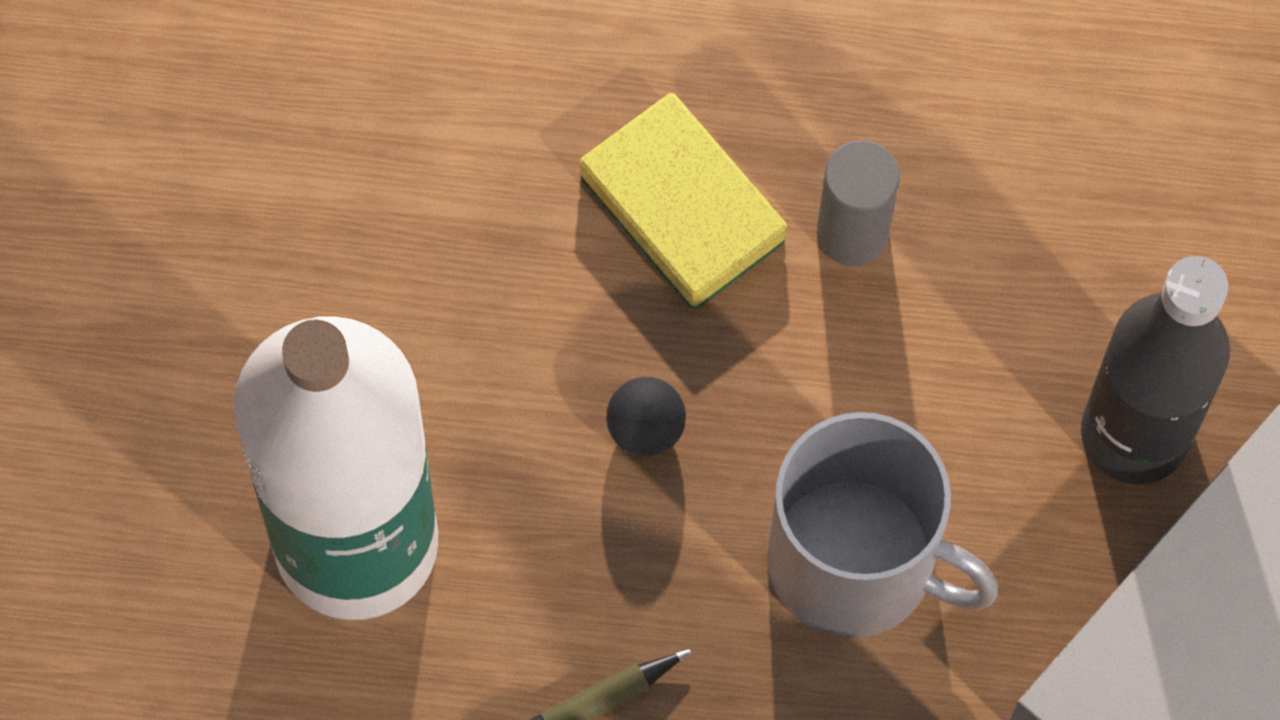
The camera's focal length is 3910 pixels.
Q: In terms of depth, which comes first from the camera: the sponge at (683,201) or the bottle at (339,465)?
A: the bottle
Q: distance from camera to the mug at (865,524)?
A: 209 cm
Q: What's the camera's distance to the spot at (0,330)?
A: 212 cm
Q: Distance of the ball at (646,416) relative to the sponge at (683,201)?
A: 13 cm
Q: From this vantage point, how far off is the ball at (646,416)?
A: 207 cm
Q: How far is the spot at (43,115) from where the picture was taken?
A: 217 cm
